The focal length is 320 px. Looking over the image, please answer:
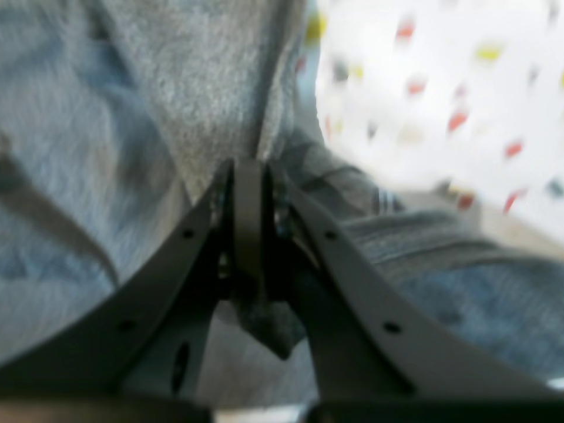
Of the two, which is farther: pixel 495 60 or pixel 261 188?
pixel 495 60

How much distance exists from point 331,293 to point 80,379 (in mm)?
48

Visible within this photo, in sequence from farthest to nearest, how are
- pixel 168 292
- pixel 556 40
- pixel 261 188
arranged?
1. pixel 556 40
2. pixel 261 188
3. pixel 168 292

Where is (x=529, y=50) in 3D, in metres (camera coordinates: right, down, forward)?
(0.102, -0.066, 0.140)

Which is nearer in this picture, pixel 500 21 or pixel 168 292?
pixel 168 292

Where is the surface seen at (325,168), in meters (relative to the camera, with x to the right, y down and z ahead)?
(0.019, -0.020, 0.149)

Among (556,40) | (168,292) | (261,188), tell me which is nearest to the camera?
(168,292)

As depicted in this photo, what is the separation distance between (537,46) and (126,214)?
0.200 metres

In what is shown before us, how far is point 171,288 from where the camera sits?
0.211 feet

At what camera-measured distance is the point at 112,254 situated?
163 millimetres

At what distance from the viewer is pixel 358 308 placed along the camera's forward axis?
0.203ft

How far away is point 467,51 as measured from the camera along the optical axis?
143mm

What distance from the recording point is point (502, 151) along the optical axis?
15.0cm

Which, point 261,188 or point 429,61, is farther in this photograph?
point 429,61

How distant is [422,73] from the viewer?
0.148m

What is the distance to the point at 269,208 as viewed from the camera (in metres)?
0.102

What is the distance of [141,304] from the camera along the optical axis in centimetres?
6.0

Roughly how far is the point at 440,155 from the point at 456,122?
0.051ft

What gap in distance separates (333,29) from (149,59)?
0.086 meters

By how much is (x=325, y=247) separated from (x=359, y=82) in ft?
0.340

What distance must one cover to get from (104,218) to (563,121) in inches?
8.50

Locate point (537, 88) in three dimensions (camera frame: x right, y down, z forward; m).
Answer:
(0.107, -0.052, 0.142)

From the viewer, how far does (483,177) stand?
0.503 ft
